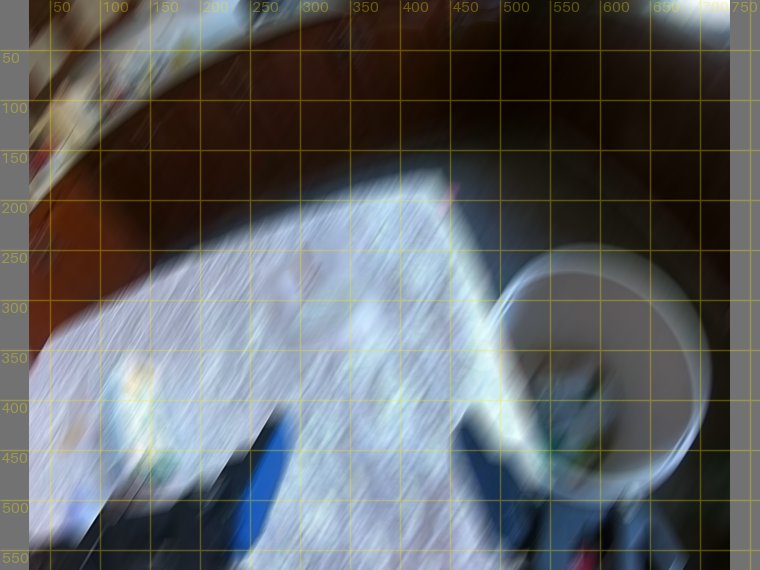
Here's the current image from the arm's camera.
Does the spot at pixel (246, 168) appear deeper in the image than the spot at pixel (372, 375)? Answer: Yes
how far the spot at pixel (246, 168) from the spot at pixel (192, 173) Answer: 23.2 cm
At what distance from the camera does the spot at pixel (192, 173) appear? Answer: 115.0 cm
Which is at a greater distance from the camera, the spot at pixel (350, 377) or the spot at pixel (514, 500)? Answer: The spot at pixel (350, 377)
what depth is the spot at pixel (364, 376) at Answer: 22.1 cm
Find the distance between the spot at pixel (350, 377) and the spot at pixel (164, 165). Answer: 133.3 cm
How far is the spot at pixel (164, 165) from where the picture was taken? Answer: 107.9 cm
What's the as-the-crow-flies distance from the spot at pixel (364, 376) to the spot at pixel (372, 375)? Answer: 0.6 cm
